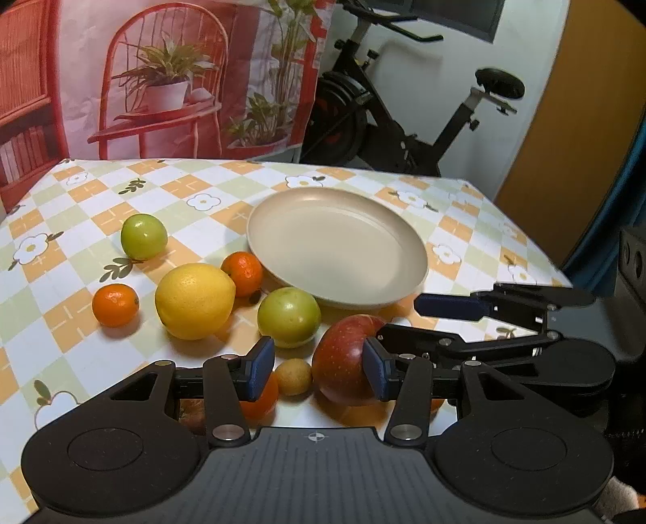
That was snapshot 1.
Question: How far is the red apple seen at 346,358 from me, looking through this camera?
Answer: ~15.6 centimetres

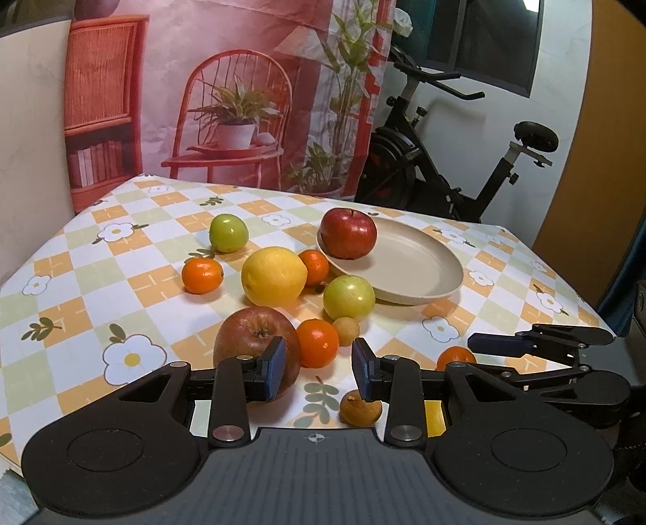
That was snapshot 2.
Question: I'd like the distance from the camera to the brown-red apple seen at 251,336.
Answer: ~18.1 centimetres

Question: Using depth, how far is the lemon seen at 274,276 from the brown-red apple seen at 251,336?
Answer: ~8.5 centimetres

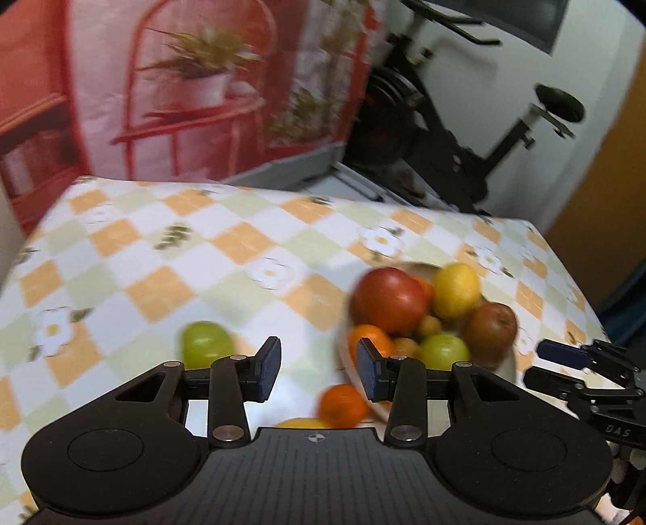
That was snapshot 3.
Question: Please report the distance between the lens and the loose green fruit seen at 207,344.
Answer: ~20.1 centimetres

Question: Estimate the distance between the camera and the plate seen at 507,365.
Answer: ~25.7 centimetres

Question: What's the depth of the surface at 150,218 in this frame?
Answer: ~32.5 centimetres

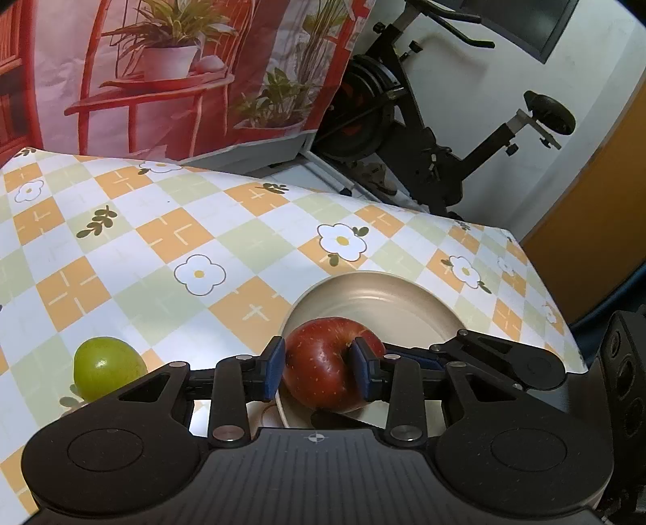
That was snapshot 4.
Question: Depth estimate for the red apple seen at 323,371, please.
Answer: ~14.8 centimetres

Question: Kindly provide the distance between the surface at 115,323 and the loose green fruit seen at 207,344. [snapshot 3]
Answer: ~11.1 centimetres

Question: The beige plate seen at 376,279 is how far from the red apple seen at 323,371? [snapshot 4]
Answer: ~13.7 centimetres

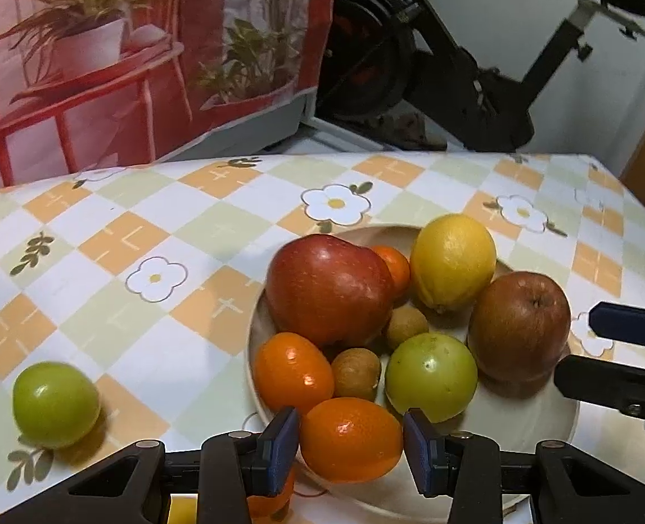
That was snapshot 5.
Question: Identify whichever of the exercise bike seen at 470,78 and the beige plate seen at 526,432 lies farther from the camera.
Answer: the exercise bike

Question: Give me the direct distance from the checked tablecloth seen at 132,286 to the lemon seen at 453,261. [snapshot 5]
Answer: ~20.6 centimetres

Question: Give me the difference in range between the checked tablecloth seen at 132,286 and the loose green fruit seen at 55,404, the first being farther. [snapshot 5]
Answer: ~10.0 centimetres

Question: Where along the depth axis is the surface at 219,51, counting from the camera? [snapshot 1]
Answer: ~70.8 centimetres

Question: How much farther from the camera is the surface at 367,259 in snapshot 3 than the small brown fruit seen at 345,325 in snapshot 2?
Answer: 10.3 centimetres

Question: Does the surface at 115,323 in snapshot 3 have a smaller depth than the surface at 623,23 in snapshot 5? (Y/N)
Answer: Y

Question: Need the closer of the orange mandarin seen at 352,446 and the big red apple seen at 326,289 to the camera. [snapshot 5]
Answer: the orange mandarin

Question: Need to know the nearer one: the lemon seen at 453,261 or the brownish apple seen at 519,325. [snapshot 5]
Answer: the brownish apple

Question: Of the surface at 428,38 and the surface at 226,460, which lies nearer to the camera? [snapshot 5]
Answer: the surface at 226,460

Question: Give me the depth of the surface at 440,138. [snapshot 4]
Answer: ~121.6 centimetres

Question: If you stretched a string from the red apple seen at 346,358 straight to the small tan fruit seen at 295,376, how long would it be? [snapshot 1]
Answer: ~5.7 centimetres

